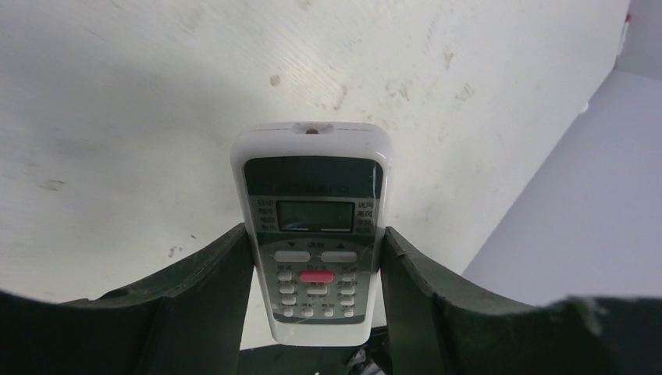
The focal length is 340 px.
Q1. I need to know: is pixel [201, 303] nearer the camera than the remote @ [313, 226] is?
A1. Yes

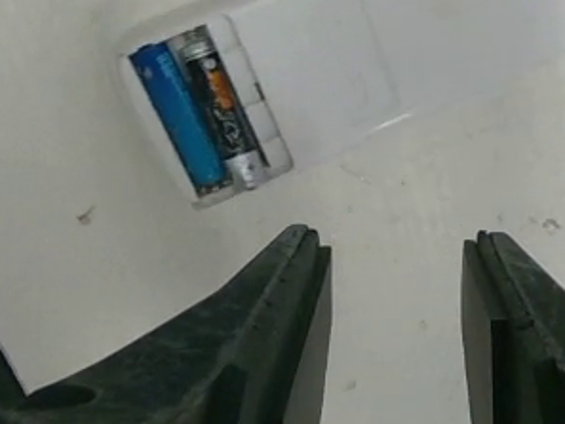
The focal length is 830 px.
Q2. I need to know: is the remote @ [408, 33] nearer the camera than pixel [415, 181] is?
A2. Yes

